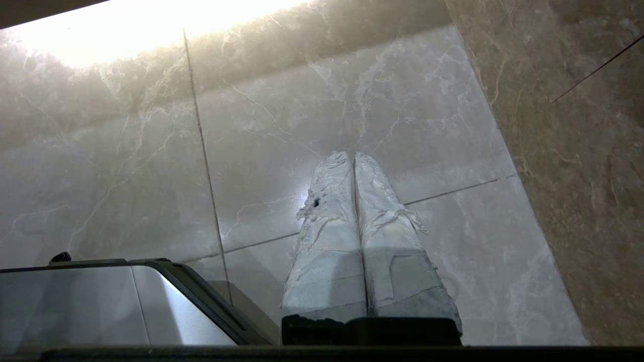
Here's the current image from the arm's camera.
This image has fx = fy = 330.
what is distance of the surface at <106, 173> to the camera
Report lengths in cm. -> Approximately 65.1 cm
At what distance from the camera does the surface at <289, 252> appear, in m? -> Approximately 0.599 m
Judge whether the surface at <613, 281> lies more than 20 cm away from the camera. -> Yep
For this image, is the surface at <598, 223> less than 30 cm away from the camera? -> Nope
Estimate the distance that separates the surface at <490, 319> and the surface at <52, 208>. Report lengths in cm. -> Approximately 85.8 cm
